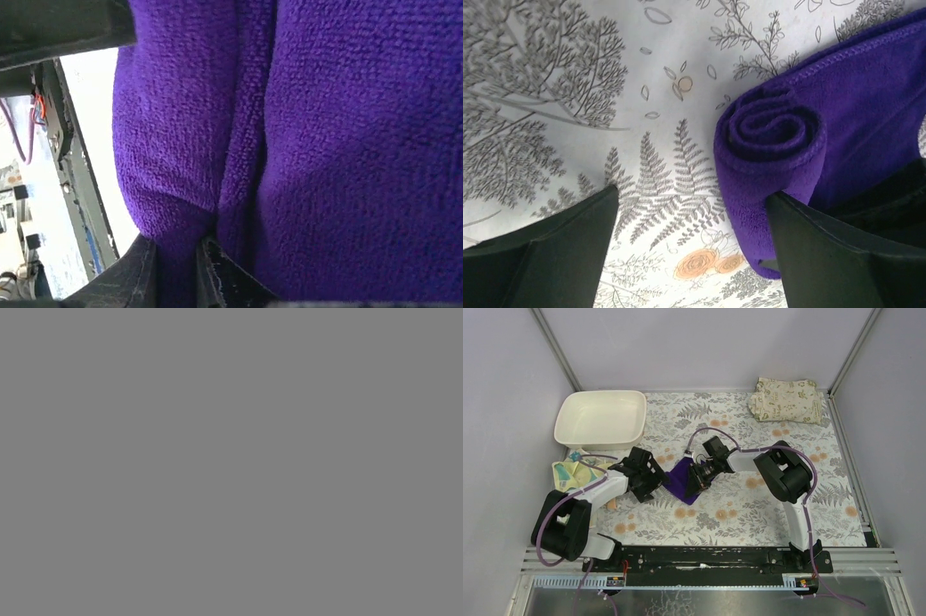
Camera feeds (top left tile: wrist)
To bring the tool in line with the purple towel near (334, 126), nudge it right.
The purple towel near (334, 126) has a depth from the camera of 8.6 cm.
